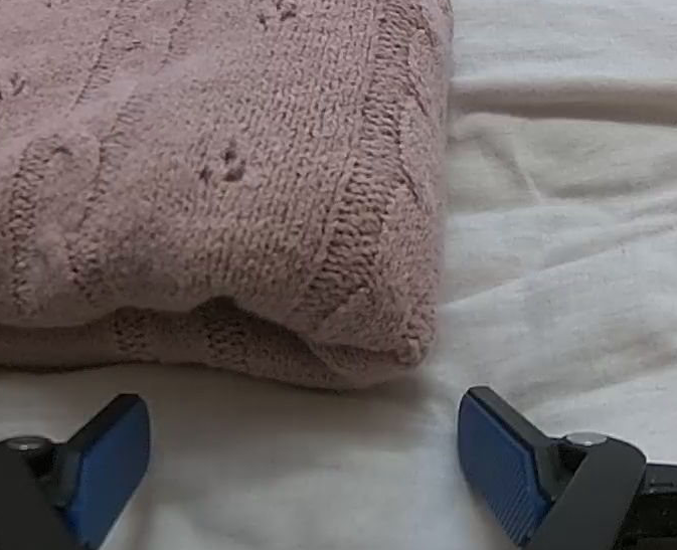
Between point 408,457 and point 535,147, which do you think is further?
point 535,147

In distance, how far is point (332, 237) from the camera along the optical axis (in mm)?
140

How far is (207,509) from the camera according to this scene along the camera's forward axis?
0.149 m

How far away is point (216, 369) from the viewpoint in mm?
174

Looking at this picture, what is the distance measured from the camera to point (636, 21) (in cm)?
23.7

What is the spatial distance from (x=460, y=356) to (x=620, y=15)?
0.500ft

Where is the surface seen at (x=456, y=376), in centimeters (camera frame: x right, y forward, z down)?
(2.6, 16.0, 2.2)

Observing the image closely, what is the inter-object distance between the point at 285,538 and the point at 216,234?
62 millimetres

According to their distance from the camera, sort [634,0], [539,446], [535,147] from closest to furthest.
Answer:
[539,446] < [535,147] < [634,0]

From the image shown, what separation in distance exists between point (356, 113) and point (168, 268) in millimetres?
50

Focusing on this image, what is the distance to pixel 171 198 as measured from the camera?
14.2cm

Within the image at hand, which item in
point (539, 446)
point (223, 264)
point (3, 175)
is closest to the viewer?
point (539, 446)

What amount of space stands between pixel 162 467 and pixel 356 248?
65mm

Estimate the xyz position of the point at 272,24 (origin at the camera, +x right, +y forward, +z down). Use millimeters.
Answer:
(-15, 168, -59)

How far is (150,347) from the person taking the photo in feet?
0.549

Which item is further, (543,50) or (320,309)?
(543,50)

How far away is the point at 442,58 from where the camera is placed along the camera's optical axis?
0.184 meters

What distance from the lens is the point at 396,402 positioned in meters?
0.163

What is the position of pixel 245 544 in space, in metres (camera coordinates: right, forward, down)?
(-0.018, 0.143, 0.054)

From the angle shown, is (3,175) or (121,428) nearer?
(121,428)

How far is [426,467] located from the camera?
152 millimetres

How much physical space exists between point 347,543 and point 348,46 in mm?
106

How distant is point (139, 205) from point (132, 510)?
6.5cm
